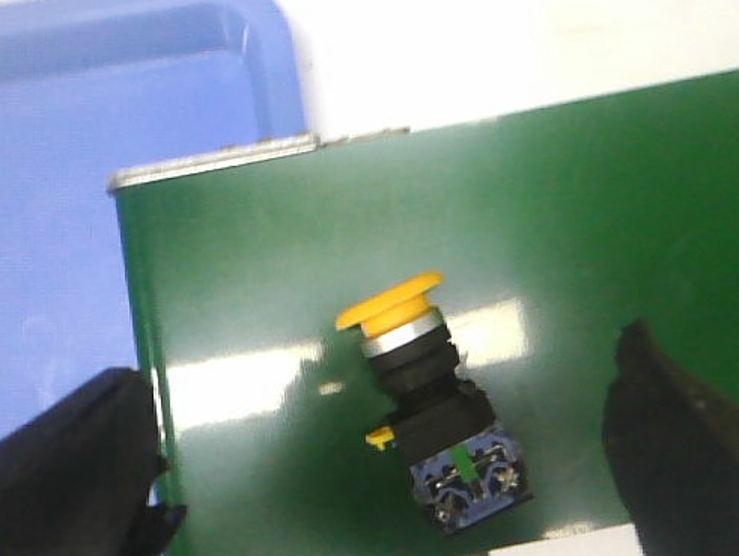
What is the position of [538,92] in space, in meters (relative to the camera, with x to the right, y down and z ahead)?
(0.075, -0.083, 0.326)

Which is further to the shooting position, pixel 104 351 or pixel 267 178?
pixel 104 351

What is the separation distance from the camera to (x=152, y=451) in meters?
0.118

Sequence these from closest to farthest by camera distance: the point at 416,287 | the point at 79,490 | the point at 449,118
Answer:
the point at 79,490, the point at 416,287, the point at 449,118

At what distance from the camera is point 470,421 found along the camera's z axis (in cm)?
23.0

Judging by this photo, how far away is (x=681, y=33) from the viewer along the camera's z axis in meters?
0.326

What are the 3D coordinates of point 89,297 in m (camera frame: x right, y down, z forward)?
(-0.123, 0.008, 0.330)

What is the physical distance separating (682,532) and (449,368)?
141 millimetres

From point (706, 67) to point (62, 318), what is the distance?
0.306 meters

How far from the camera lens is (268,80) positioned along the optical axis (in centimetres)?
30.1

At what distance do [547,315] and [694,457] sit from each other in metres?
0.166

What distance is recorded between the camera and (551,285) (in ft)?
0.851

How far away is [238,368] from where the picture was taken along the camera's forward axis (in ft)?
0.858

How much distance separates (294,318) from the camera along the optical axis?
0.262 meters

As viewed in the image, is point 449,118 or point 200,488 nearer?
point 200,488

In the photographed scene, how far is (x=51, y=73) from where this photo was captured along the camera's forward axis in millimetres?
331

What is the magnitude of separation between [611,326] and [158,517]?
0.590ft

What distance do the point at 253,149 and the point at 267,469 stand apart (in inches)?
4.40

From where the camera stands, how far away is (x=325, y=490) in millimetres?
256

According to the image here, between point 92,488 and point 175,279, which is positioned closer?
point 92,488

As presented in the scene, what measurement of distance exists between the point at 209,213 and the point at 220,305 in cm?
3.3

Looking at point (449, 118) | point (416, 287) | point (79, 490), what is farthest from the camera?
point (449, 118)

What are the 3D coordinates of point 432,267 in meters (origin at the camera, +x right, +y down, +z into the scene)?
(0.022, -0.004, 0.262)
